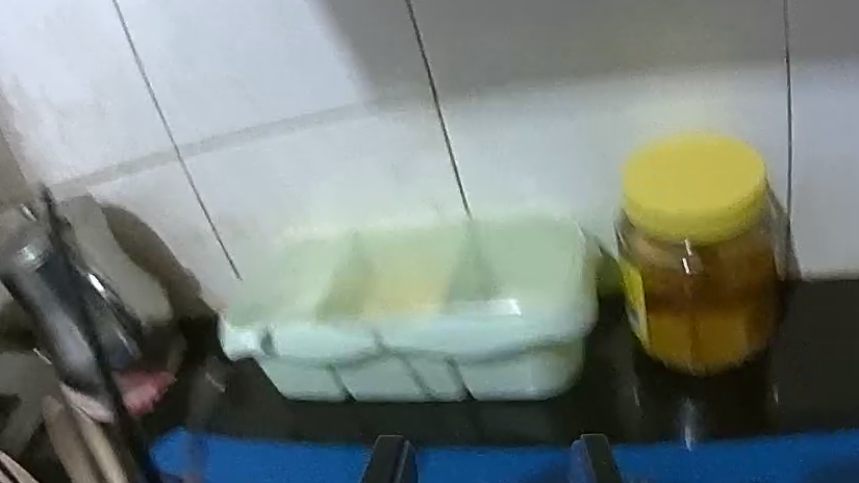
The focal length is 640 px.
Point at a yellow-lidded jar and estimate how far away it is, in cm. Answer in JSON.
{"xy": [700, 226], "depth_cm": 28.5}
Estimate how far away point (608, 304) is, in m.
0.411
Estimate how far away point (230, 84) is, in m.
0.369
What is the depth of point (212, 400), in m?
0.424
